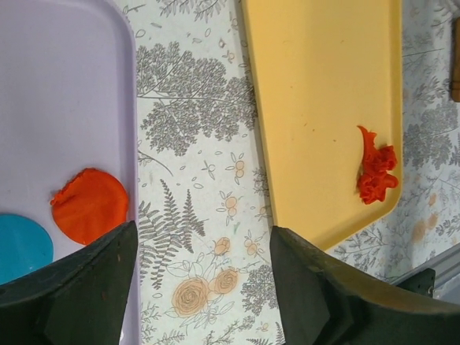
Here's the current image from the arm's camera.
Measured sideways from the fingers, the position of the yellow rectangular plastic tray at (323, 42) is 0.121 meters right.
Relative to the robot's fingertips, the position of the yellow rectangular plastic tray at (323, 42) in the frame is higher.
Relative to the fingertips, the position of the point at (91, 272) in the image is lower.
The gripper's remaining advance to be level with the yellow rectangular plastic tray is 0.261 meters.
